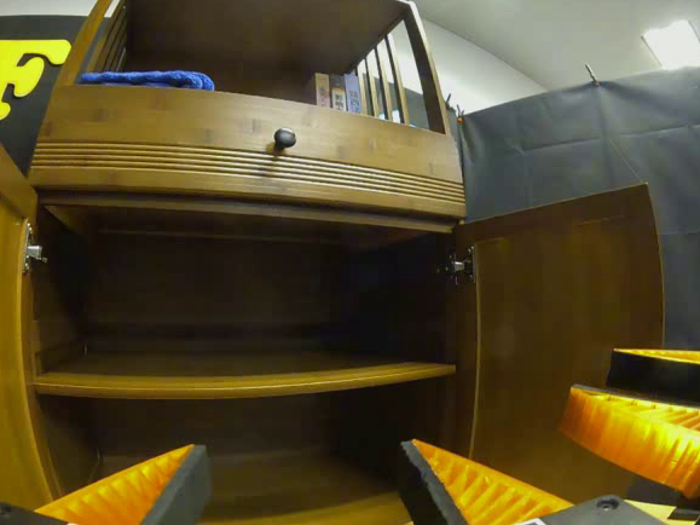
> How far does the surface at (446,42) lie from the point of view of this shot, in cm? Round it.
Approximately 203 cm.
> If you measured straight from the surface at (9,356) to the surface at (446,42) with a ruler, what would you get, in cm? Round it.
About 262 cm.
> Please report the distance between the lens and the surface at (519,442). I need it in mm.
About 419 mm.
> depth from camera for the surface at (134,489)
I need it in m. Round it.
The surface at (134,489) sits about 0.09 m away.
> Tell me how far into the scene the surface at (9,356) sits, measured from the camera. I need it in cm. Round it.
Estimated at 23 cm.
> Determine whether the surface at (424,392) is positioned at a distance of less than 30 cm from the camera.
Nope
